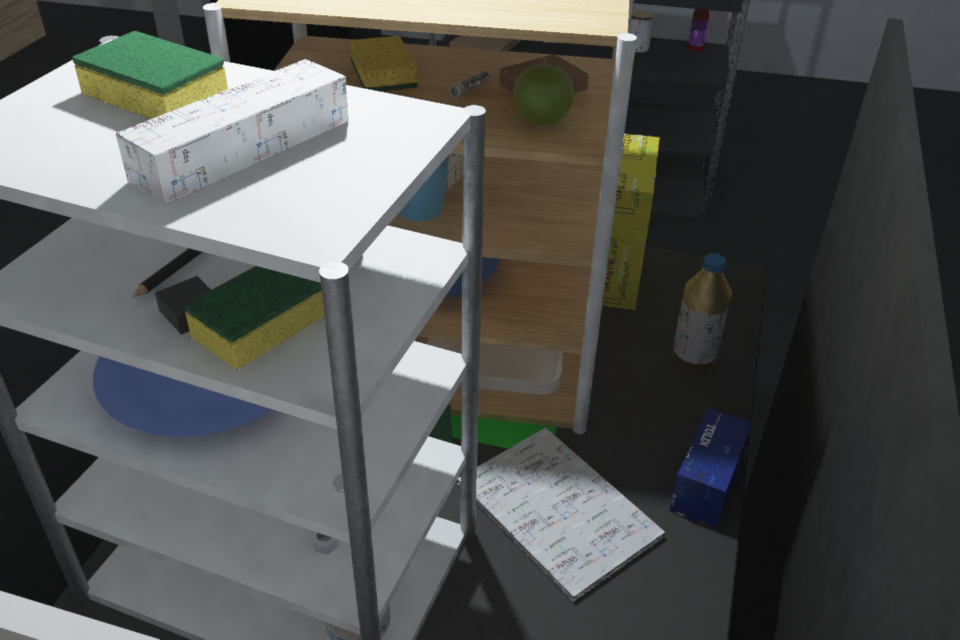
> Of the two, the pen at (166,271) and the bolt at (467,84), which is closest to the camera?
The pen, it seems.
> I need the actual distance from the pen at (166,271) to the box at (710,467), not the on-screen one.
They're about 692mm apart.
> Estimate the camera's range to the book at (562,513).
The book at (562,513) sits about 1168mm away.
> What distance separates the box at (710,467) from the camera?
About 1154mm from the camera.
> From this vantage point, how far off is the point at (70,565)?
It's about 1026mm away.
